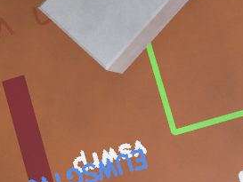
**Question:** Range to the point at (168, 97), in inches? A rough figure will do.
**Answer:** Its depth is about 10 inches.

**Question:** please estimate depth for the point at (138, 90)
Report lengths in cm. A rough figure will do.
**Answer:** Its depth is about 26 centimetres.

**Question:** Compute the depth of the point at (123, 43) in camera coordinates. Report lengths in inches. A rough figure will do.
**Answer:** Maybe 8 inches.

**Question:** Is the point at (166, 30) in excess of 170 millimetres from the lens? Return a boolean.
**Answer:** true

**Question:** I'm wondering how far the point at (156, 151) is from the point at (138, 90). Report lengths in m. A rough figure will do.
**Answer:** Around 0.04 metres.

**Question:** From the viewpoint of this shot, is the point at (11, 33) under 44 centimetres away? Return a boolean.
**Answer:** true

